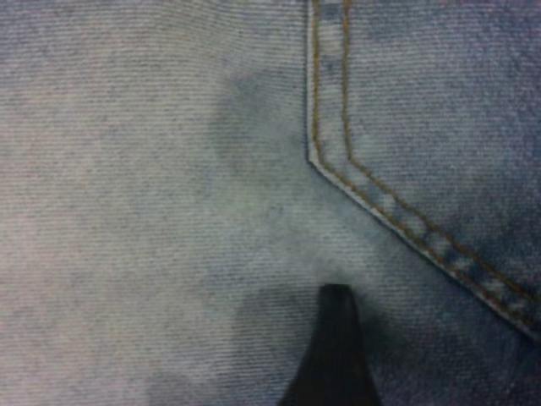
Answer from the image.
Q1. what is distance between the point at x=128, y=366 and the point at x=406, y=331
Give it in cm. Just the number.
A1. 6.6

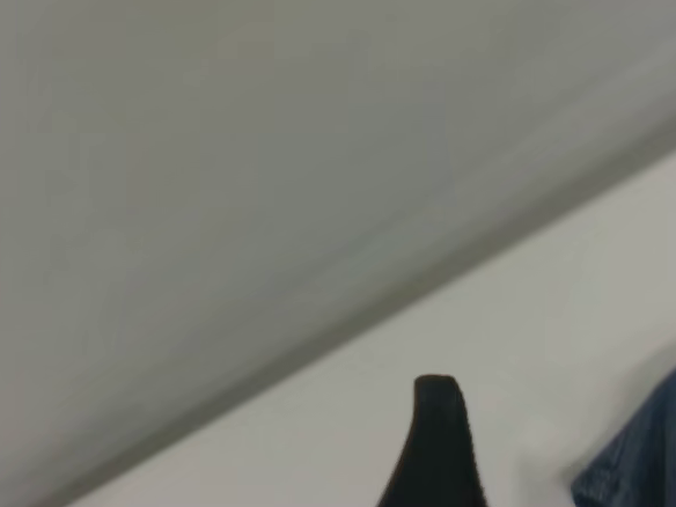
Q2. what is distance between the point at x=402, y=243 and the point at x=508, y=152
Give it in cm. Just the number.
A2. 12.0

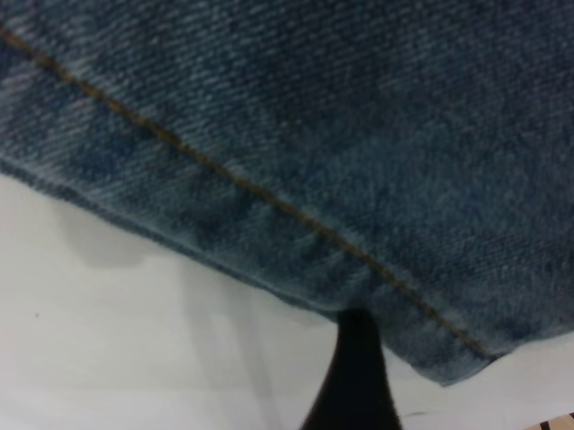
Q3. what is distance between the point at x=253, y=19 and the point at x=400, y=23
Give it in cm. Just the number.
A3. 1.7

